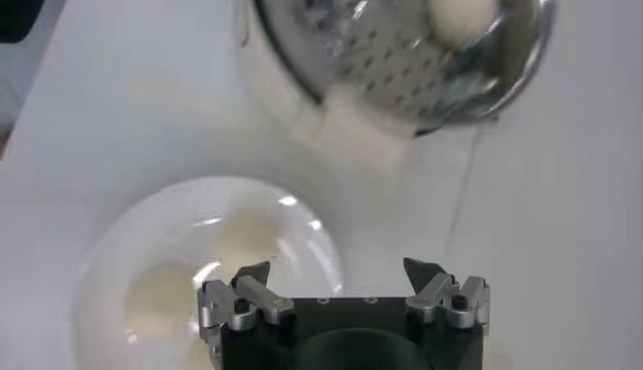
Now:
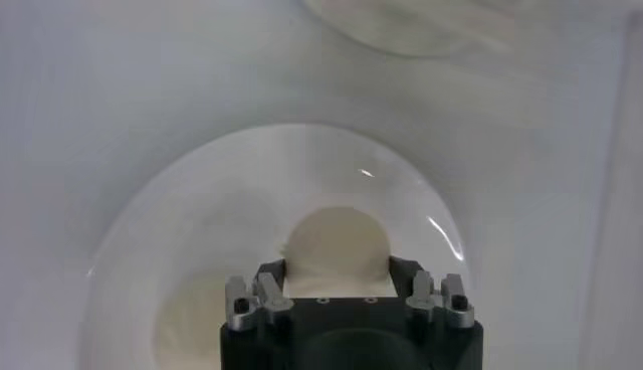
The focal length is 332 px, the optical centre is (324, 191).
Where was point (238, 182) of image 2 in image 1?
[199, 208]
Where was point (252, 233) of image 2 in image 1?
[202, 243]
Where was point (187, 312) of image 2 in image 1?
[147, 290]
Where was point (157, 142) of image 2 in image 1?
[148, 173]
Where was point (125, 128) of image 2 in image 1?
[128, 160]
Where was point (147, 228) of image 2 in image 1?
[132, 229]
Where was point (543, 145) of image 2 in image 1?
[410, 212]
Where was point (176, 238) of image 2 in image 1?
[150, 239]
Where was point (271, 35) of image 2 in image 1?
[238, 116]
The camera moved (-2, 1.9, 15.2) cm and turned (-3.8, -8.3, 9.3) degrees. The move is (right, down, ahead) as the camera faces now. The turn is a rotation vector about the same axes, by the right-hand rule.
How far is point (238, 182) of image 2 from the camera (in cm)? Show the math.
Match in image 1: (199, 208)
Lens distortion: small
Without the rotation = (199, 208) rotated by (3.8, 8.3, -9.3) degrees = (254, 201)
Disparity in y = 201 − 182 = 19 px
Pixels from centre = 201 − 191 = 10 px
Depth = (focal length × move down − pixels from centre × move ahead) ÷ disparity = (332 × 1.9 − 10 × 15.2) ÷ 19 = (630.8 − 152) ÷ 19 = 478.8 ÷ 19 = 25.2 cm
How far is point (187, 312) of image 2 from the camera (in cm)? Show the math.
Match in image 1: (147, 290)
Lens distortion: small
Without the rotation = (147, 290) rotated by (3.8, 8.3, -9.3) degrees = (222, 283)
Disparity in x = 222 − 187 = 35 px
Pixels from centre = 222 − 324 = -102 px
Depth = (focal length × move right − pixels from centre × move ahead) ÷ disparity = (332 × (-2) − (-102) × 15.2) ÷ 35 = (-664 − (-1550.4)) ÷ 35 = 886.4 ÷ 35 = 25.3 cm
